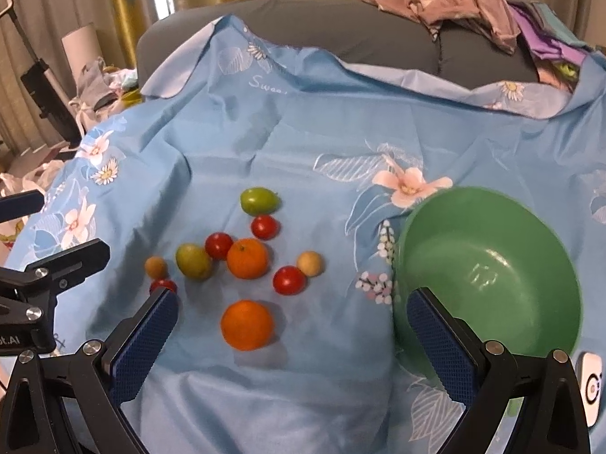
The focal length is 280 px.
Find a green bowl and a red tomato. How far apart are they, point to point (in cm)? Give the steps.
Green bowl: pixel (494, 264), depth ≈ 24.4 cm
Red tomato: pixel (288, 281), depth ≈ 24.6 cm
Offset in the image plane ≈ 23.0 cm
Depth offset = 24.6 - 24.4 = 0.2 cm
Straight-line distance = √(offset in the image plane² + depth offset²) = √(23.0² + 0.2²) = 23.0 cm
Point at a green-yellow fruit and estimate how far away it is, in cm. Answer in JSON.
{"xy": [194, 260], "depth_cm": 25.7}
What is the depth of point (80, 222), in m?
0.325
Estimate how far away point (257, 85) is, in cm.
55.5
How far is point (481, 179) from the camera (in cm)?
34.5
